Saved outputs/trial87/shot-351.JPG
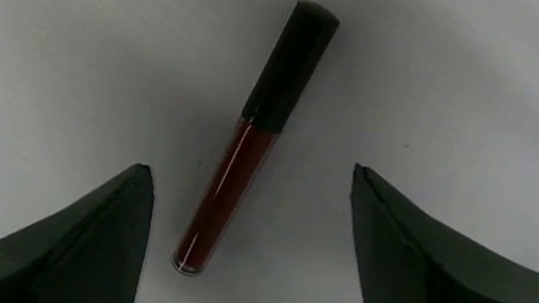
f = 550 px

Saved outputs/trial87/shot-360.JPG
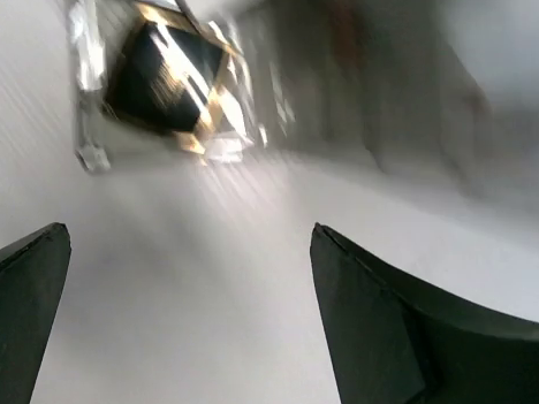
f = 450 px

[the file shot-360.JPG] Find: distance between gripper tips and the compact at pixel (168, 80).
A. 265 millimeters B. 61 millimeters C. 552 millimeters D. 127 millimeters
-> D
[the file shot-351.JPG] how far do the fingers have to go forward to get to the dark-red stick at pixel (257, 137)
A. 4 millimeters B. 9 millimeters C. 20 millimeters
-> C
